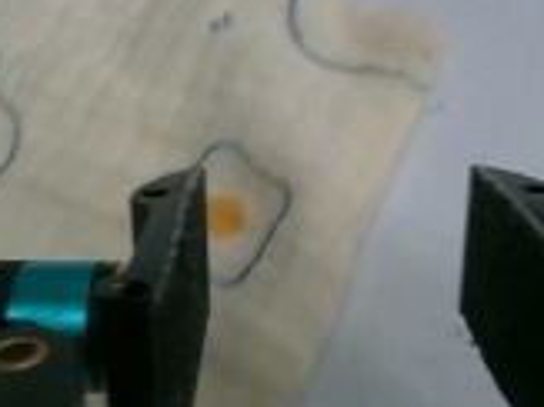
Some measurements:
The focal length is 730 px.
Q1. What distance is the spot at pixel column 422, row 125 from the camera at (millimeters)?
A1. 156 millimetres.

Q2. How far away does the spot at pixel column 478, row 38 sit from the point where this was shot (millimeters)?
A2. 171 millimetres.

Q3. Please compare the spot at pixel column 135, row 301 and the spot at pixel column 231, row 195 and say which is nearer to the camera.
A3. The spot at pixel column 135, row 301.

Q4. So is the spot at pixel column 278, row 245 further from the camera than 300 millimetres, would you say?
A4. No.

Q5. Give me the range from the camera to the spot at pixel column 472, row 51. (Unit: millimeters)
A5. 169 millimetres.

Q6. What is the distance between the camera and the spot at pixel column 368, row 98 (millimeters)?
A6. 159 millimetres.

